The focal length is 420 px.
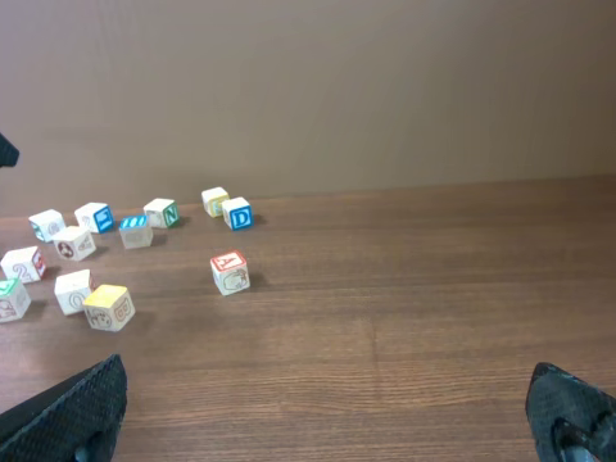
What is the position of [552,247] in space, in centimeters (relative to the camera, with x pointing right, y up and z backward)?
(28.1, -1.9, -46.4)

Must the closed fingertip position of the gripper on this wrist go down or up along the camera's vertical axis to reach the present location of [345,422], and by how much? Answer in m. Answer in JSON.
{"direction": "down", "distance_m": 0.100}

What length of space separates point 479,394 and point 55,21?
0.62 metres

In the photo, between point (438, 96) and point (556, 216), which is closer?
point (556, 216)

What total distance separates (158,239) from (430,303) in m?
0.35

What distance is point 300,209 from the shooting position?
591 mm

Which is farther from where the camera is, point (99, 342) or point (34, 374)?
point (99, 342)

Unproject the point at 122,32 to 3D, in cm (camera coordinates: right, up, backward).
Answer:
(-23.1, 24.8, -52.7)

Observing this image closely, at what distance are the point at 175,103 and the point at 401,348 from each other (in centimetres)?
43.7

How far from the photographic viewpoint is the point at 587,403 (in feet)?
0.24

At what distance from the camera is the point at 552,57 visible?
54.7cm

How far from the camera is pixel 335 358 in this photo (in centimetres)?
34.3

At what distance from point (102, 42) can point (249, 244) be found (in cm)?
31.6

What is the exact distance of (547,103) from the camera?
578 millimetres

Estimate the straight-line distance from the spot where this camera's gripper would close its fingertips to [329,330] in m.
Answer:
0.28

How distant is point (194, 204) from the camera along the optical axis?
626mm

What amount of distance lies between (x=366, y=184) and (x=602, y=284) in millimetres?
337

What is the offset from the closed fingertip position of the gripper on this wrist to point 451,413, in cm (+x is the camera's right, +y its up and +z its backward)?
(9.7, -9.5, -19.4)

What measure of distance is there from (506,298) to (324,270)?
0.612 ft

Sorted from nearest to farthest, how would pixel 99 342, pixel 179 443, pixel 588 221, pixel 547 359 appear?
pixel 179 443
pixel 547 359
pixel 99 342
pixel 588 221

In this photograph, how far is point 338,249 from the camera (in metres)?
0.49

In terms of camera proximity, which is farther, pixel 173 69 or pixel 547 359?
pixel 173 69

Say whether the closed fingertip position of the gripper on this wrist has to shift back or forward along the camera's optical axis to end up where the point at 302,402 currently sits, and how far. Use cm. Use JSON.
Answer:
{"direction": "forward", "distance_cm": 21.3}

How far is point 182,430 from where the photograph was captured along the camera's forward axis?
29.6 centimetres

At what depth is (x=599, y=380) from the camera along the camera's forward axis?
30.2cm

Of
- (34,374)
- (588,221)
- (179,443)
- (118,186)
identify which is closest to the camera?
(179,443)

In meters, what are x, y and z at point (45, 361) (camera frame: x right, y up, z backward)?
(-0.225, -0.112, -0.366)
